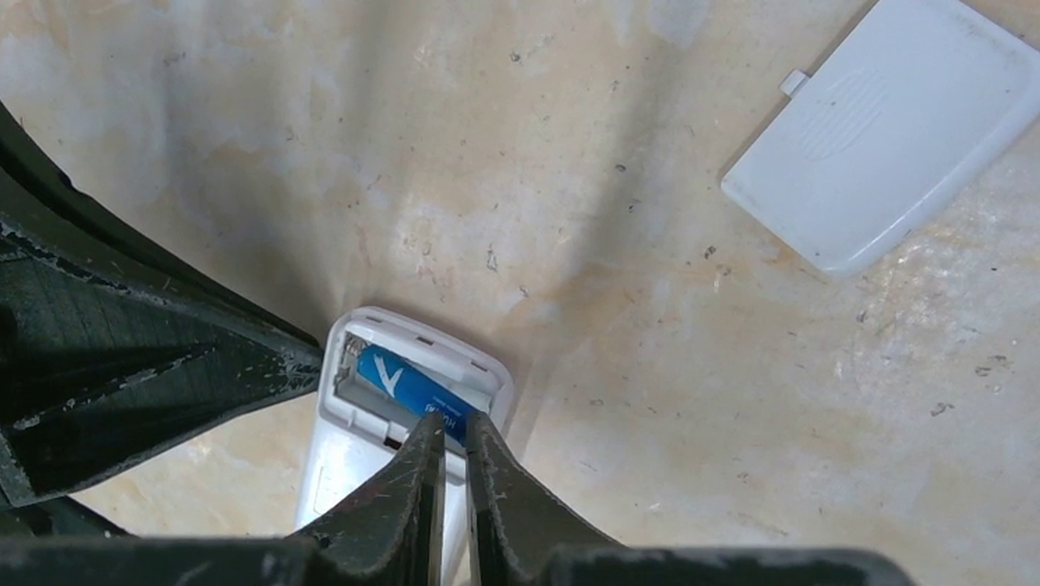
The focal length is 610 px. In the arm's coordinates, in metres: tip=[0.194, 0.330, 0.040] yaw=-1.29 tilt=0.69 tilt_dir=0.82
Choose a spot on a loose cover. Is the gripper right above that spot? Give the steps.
Loose cover: at (892, 133)
Where the gripper would land: (494, 387)
Gap right in the picture ≈ 0.084 m
Gap up in the picture ≈ 0.068 m
Picture right, in the arm's axes = (cos(yaw), sin(yaw)) = (cos(-1.29), sin(-1.29)) = (0.277, -0.961)
Picture up, in the arm's axes = (-sin(yaw), cos(yaw)) = (0.961, 0.277)
Move = gap right × picture right + gap up × picture up = 0.084 × (0.277, -0.961) + 0.068 × (0.961, 0.277) = (0.089, -0.062) m
New position = tip + move = (0.194, 0.330) + (0.089, -0.062) = (0.283, 0.268) m
Length of the move = √(0.089² + (-0.062)²) = 0.108 m
Lined up (within 0.02 m)? 0.108 ≥ 0.02, so no
